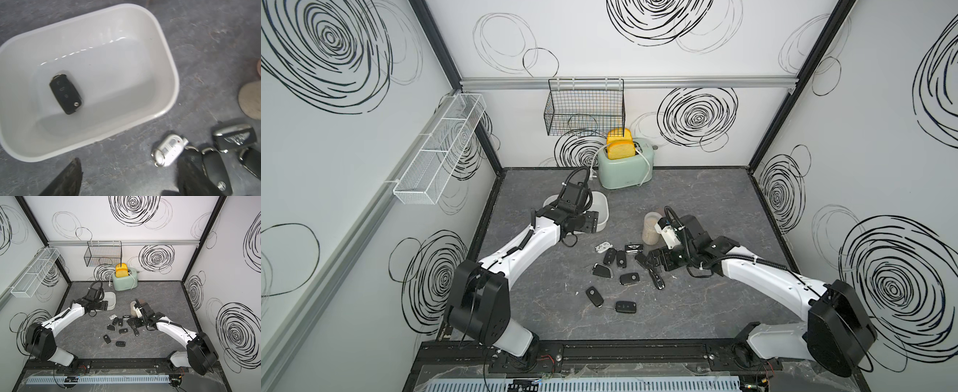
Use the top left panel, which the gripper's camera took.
Input: What is the distance between the camera and the storage box at x=10, y=112? Answer in metres. Leave out the unit.
Output: 0.189
Input: What's the range from the camera to the car key at x=66, y=94? Answer in metres. Leave out the unit.
Output: 0.222
Input: Let me know the length of the car key at x=66, y=94. Answer in metres. Leave out the unit.
Output: 0.069
